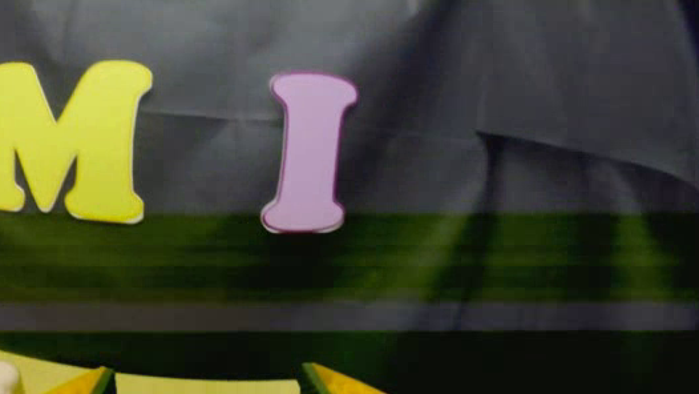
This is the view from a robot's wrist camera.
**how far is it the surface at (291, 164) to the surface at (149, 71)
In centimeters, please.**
~32.6 cm

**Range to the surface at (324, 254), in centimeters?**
~87.3 cm

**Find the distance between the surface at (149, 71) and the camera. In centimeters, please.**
~70.7 cm

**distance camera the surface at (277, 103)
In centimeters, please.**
~78.5 cm

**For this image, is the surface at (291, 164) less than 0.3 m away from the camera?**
nope

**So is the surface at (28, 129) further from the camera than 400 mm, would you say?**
yep

